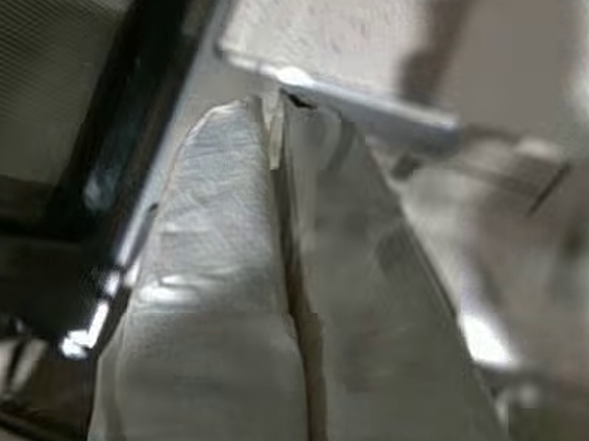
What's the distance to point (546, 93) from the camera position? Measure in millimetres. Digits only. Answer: 482
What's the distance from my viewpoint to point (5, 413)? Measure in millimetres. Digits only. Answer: 548
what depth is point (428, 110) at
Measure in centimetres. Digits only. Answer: 49.2
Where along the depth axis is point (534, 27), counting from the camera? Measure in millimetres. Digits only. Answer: 484
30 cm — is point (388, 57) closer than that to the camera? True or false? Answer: false
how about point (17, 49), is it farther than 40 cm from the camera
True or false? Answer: false
